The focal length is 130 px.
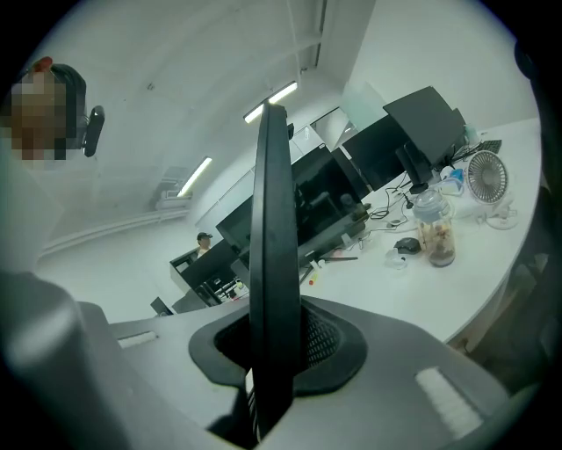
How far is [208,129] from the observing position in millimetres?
2401

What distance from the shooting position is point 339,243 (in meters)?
0.66

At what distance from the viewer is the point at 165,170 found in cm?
241.9

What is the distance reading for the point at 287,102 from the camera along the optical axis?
2.61 m

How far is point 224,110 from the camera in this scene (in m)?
2.20

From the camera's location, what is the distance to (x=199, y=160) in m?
3.03

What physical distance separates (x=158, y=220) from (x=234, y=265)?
332.7cm

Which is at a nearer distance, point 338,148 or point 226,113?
point 338,148

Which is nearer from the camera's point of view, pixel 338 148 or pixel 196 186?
pixel 338 148

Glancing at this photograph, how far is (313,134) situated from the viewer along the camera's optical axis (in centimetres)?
269.6

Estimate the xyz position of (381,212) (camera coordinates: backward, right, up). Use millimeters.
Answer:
(-655, 574, 76)

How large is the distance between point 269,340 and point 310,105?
3961 millimetres

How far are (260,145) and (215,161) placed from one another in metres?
3.96

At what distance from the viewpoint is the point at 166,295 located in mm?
2104

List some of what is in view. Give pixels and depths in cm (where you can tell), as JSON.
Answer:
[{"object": "keyboard", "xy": [272, 220], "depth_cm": 8.9}, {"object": "jar", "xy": [437, 231]}]

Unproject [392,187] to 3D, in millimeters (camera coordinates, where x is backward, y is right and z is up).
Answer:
(-809, 832, 285)

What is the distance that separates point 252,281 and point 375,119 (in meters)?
3.32

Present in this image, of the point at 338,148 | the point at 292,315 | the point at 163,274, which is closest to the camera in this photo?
the point at 292,315
